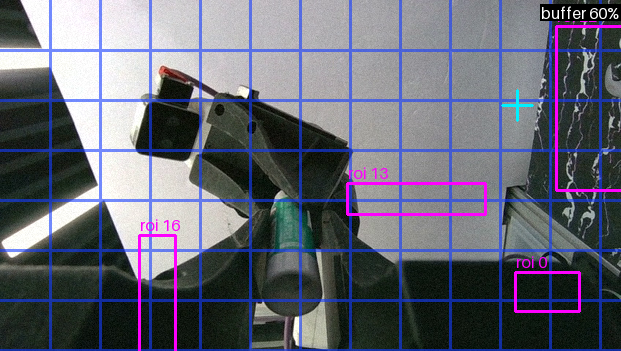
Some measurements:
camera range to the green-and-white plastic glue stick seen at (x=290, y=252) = 4.8 in.
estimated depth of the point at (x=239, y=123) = 8.1 in.
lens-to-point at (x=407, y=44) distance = 22.8 in.
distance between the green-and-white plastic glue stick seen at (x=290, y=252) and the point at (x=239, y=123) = 4.4 in.
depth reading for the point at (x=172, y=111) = 9.2 in.
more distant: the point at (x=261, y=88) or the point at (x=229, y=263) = The point at (x=261, y=88).
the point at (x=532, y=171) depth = 23.5 in.
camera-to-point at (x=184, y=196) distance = 29.3 in.
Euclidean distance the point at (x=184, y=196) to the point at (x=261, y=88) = 12.5 in.
